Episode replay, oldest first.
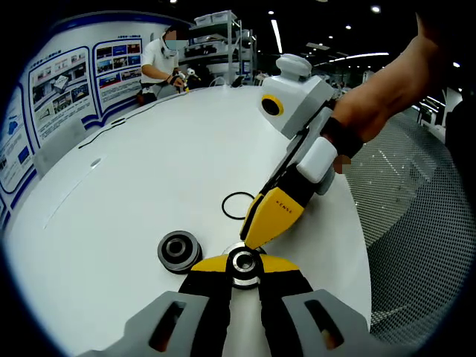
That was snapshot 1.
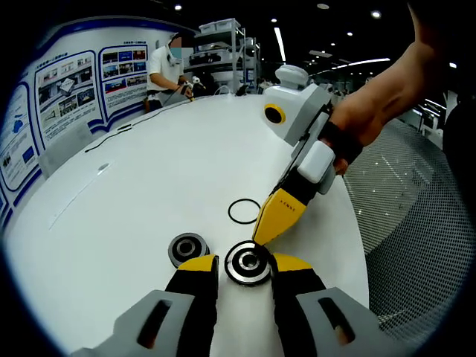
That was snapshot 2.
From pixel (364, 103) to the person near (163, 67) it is 155 centimeters.
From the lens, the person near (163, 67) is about 101 centimeters away.
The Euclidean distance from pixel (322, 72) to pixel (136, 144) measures 646 centimeters.
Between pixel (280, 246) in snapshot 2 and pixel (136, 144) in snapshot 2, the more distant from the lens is pixel (136, 144) in snapshot 2.
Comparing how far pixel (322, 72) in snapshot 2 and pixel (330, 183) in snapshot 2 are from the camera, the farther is pixel (322, 72) in snapshot 2.
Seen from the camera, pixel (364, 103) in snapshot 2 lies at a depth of 12 centimeters.
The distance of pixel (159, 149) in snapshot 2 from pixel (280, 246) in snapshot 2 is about 39 centimeters.
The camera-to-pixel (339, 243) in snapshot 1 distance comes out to 14 centimeters.
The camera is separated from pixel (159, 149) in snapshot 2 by 39 centimeters.
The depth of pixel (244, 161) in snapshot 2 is 31 centimeters.
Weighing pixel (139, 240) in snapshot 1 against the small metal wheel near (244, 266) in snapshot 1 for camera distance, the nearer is the small metal wheel near (244, 266) in snapshot 1.
